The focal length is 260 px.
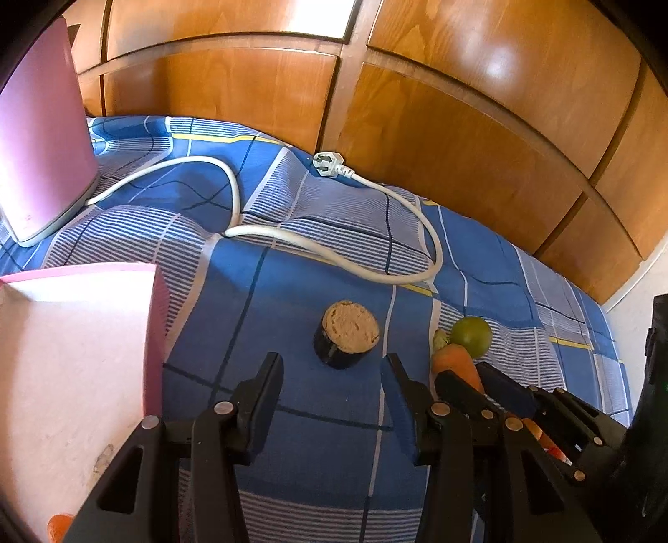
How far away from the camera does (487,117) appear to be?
8.15 inches

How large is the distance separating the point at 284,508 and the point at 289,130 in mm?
344

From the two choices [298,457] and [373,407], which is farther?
[373,407]

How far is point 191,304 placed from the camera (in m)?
0.145

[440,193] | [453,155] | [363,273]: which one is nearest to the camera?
[363,273]

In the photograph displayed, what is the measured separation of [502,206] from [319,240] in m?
0.279

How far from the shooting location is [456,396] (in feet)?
0.399

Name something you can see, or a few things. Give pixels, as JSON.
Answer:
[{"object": "pink box", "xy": [75, 355]}, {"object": "orange fruit", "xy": [61, 524]}]

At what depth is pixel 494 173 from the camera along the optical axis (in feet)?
0.847

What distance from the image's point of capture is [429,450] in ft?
0.199

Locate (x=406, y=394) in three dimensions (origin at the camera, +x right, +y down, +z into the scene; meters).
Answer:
(0.026, 0.037, 0.084)

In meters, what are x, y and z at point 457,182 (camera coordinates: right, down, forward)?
(0.161, -0.139, 0.281)

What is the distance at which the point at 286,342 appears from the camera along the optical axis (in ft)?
0.492

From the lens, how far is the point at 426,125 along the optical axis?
0.235 meters

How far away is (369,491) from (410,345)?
0.326ft

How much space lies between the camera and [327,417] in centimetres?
12.9

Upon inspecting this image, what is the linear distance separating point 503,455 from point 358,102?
313mm

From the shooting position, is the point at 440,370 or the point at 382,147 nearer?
the point at 440,370
